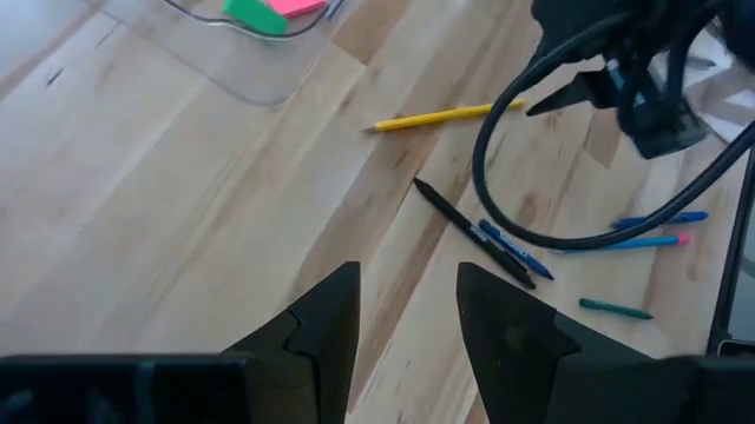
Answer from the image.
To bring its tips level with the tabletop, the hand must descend 19 cm.
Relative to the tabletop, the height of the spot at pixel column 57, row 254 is 0 cm.
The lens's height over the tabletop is 29 cm.
